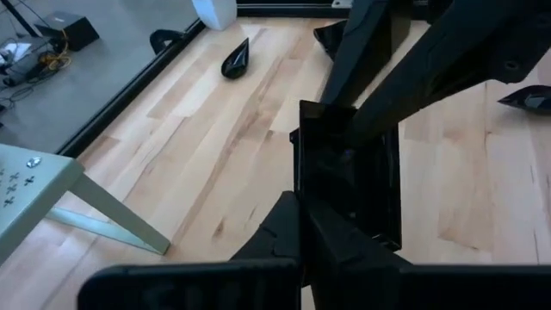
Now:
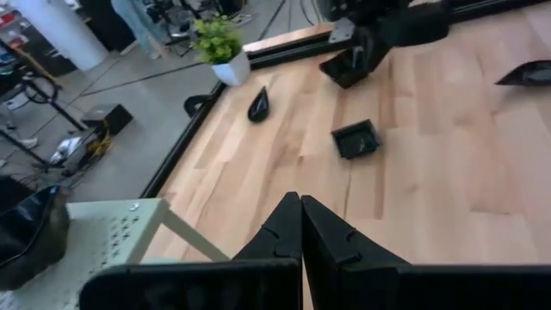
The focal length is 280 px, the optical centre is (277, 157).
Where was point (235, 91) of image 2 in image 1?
[214, 36]
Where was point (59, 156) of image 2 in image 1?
[2, 60]
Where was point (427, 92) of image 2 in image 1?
hidden
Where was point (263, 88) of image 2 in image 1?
[246, 40]
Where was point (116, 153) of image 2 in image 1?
[73, 73]
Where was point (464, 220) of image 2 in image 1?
[430, 245]
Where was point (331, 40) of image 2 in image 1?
[333, 5]
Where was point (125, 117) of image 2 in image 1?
[89, 34]
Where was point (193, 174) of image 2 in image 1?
[144, 123]
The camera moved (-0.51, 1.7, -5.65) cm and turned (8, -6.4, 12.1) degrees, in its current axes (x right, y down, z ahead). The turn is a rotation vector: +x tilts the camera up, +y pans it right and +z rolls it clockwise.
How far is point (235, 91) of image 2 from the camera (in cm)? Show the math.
In image 1: (214, 36)
Lens distortion: small
Corrected for the turn = (214, 36) rotated by (-8, 6.4, -12.1) degrees = (230, 93)
Disparity in x = 230 - 235 = -5 px, too small to triangulate
Depth: about 69.1 cm
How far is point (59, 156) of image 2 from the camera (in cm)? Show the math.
In image 1: (2, 60)
Lens distortion: small
Corrected for the turn = (2, 60) rotated by (-8, 6.4, -12.1) degrees = (54, 158)
Disparity in x = 54 - 59 = -5 px, too small to triangulate
Depth: about 282.8 cm
